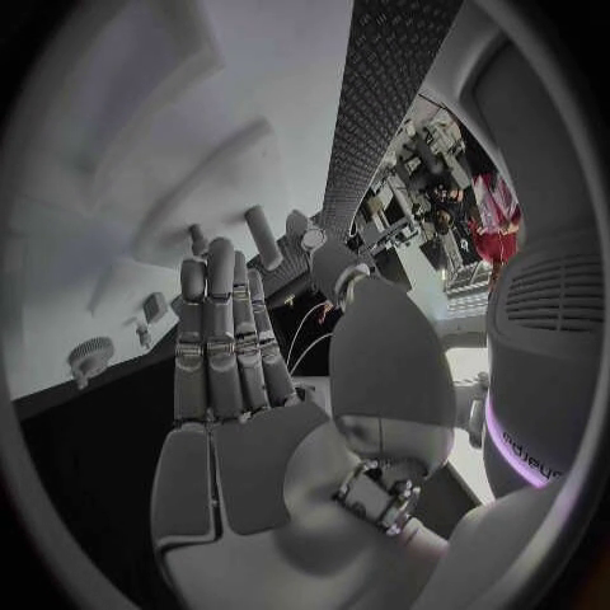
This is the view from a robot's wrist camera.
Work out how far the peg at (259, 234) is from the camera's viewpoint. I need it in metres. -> Around 0.129 metres.
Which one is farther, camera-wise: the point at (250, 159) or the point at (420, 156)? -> The point at (420, 156).
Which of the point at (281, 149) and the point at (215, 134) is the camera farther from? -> The point at (281, 149).
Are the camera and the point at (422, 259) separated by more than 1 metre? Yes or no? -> Yes.
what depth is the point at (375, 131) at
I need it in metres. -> Around 0.136 metres.
